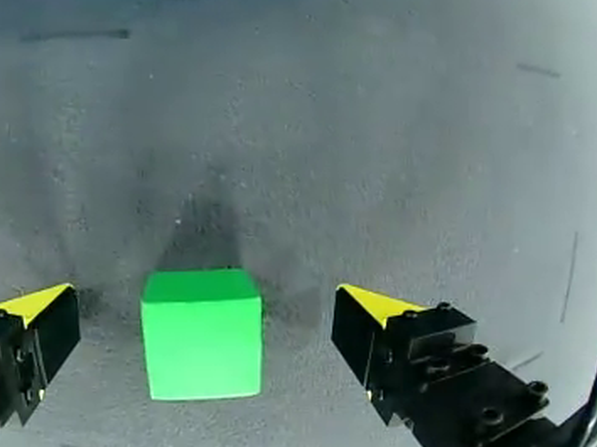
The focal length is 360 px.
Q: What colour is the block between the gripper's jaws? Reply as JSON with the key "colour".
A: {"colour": "green"}
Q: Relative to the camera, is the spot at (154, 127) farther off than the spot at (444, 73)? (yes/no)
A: no
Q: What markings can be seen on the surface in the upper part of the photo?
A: Dark streaks and small pale specks
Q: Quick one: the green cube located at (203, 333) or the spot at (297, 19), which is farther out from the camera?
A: the spot at (297, 19)
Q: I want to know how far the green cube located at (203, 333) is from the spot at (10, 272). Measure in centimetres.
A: roughly 6.9 centimeters
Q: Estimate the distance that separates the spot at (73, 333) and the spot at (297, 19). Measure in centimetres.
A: roughly 12.3 centimeters
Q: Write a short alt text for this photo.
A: A block sits on a grey surface between the two open jaws of a robot gripper.
